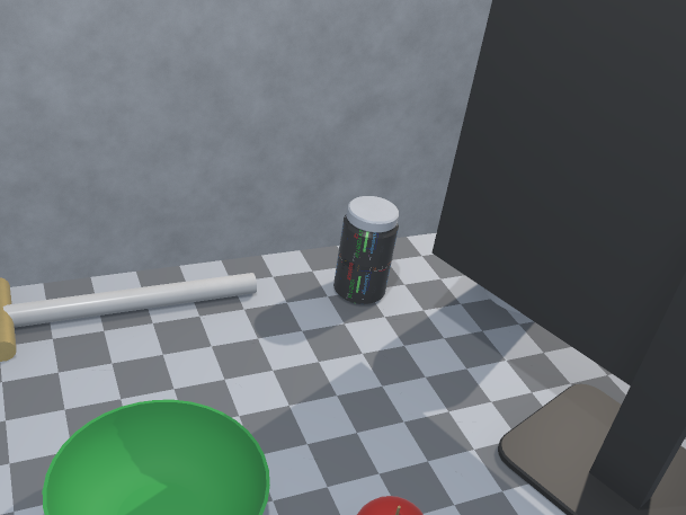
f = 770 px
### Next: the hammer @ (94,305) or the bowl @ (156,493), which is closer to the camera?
the bowl

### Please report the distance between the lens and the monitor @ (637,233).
0.665 m

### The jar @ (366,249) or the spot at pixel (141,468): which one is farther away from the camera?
the jar @ (366,249)

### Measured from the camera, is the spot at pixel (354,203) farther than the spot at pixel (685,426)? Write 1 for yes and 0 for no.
1

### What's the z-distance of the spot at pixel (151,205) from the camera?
1.146 m

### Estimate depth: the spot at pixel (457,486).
0.730 m

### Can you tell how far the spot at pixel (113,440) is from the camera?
0.685 m

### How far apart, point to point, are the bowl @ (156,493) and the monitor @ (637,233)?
0.476 m

